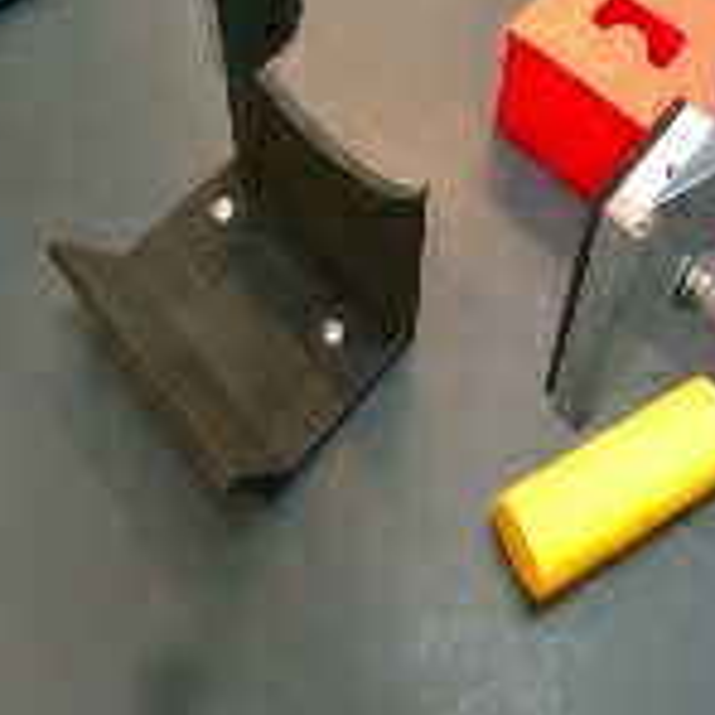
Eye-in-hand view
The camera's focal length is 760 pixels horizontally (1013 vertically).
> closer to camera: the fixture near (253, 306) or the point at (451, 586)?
point at (451, 586)
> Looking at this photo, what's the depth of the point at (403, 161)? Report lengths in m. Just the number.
0.389
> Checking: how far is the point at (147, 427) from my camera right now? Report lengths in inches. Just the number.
12.8
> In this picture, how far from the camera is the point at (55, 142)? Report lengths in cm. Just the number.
39.5
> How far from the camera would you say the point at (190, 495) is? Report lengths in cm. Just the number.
31.2
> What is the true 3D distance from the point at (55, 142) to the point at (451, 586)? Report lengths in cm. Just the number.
26.7
